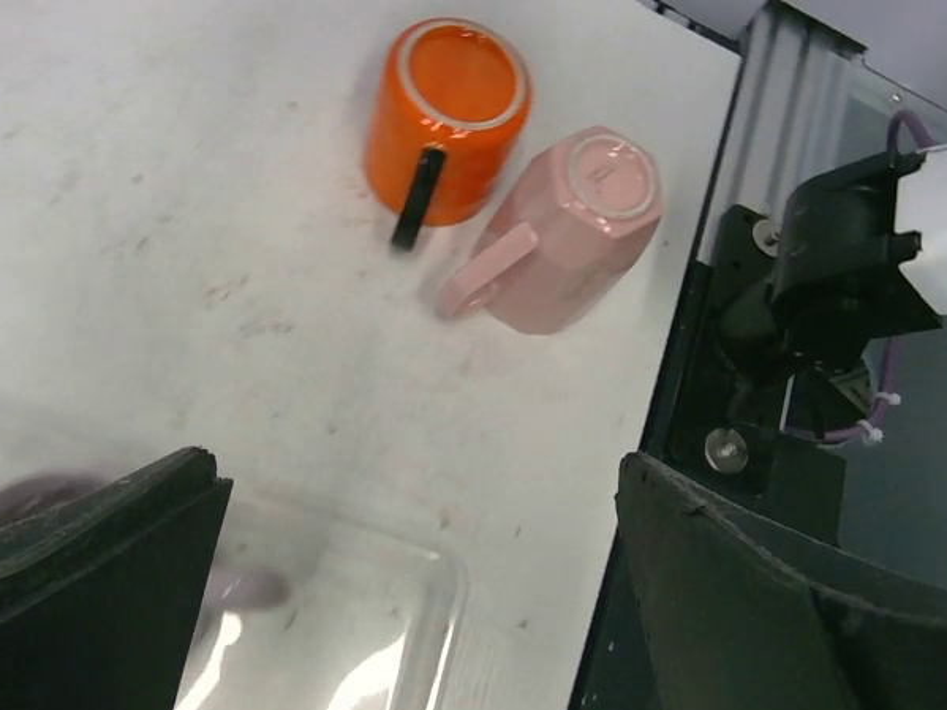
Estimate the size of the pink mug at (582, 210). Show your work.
Physical size ≈ 12.1 cm
Edge pixels: (506, 321), (631, 142)
Size in pixels = √((631 - 506)² + (321 - 142)²) = 218 px
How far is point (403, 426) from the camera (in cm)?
39.1
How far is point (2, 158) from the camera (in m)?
0.38
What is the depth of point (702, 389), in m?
0.43
